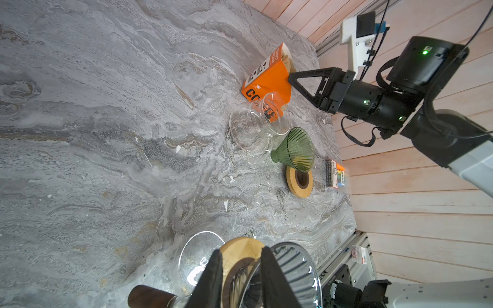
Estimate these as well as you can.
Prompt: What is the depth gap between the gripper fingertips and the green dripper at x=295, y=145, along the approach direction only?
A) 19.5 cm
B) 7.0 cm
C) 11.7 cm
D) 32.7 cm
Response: D) 32.7 cm

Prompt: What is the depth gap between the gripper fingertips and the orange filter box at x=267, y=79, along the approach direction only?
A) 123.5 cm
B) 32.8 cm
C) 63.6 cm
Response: B) 32.8 cm

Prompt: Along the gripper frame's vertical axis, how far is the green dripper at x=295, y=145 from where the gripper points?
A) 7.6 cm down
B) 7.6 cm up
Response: A) 7.6 cm down

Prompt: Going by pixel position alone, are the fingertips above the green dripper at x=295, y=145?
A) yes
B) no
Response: B) no

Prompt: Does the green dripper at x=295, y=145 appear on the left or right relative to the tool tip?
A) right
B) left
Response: A) right

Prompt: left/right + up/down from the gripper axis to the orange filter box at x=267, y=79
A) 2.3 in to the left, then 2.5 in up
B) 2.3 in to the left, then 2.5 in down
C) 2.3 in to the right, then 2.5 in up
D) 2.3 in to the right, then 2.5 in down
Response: C) 2.3 in to the right, then 2.5 in up

